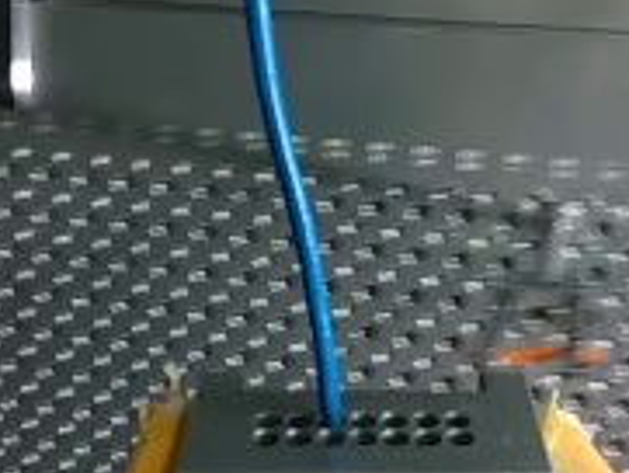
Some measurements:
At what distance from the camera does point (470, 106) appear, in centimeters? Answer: approximately 44.6 centimeters
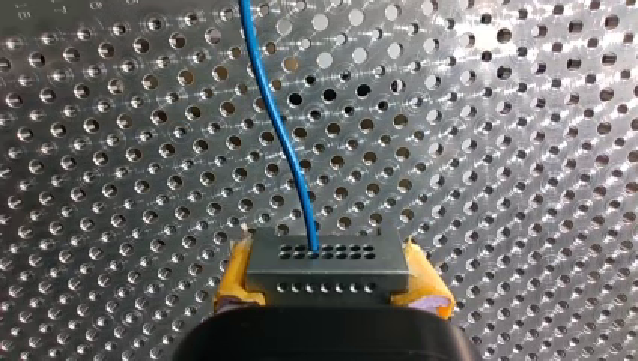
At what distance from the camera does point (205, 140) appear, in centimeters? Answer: approximately 27.0 centimeters
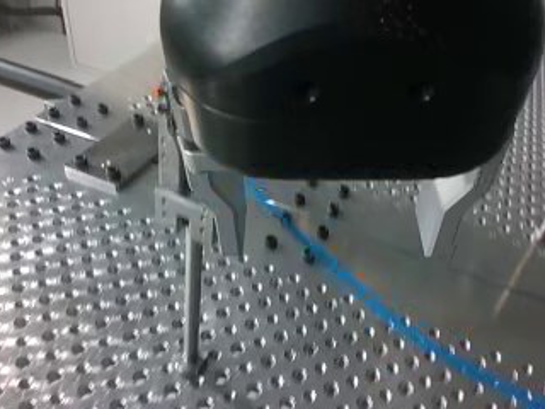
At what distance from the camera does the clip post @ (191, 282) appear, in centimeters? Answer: approximately 25.3 centimeters
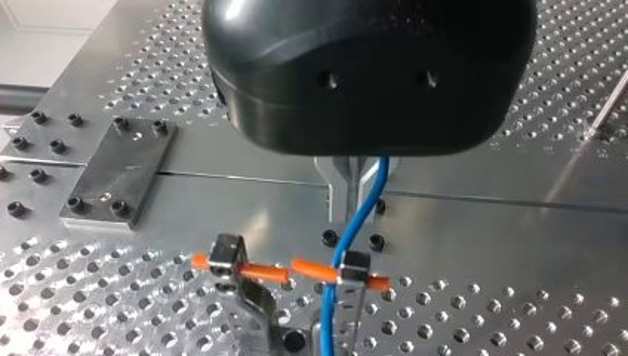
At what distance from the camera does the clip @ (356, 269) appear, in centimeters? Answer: approximately 8.8 centimeters
